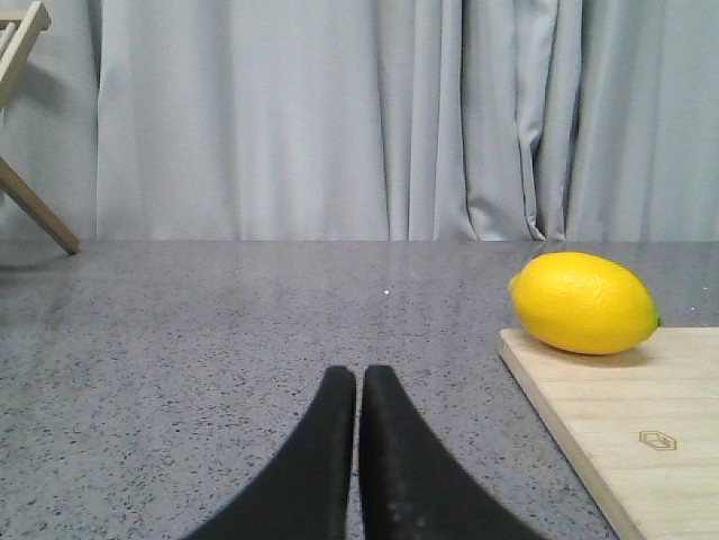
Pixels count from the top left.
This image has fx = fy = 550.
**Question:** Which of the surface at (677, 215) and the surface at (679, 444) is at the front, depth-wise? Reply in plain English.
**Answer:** That would be the surface at (679, 444).

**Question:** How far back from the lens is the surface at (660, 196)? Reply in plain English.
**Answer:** Depth: 75.2 centimetres.

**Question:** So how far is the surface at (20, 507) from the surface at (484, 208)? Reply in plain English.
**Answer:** Roughly 59.6 centimetres in a straight line.

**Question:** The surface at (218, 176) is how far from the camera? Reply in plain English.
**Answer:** Around 69.8 centimetres.

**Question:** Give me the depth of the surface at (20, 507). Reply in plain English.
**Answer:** 25.1 centimetres, roughly.

